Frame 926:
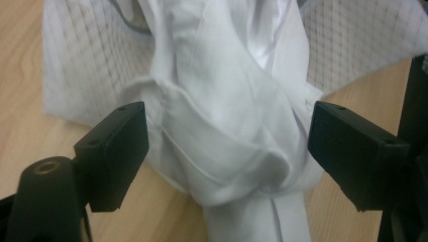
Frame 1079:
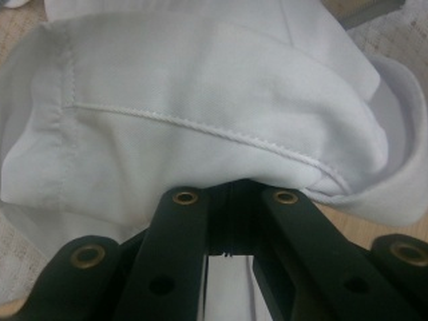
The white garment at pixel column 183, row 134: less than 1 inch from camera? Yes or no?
No.
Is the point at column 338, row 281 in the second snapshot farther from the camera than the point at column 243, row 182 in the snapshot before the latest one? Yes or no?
No.
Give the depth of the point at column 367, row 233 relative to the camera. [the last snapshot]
6.4 inches.
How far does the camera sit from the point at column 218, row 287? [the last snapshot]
5.3 inches.
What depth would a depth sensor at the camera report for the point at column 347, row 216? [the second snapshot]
6.3 inches.
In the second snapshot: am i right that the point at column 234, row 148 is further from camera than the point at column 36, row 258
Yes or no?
No.
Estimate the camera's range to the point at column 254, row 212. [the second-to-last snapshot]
4.4 inches.
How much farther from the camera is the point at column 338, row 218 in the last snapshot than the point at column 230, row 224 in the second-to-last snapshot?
1.7 inches.
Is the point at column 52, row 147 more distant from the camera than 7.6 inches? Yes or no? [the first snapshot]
No.
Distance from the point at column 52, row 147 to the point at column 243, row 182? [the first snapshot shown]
4.9 inches.
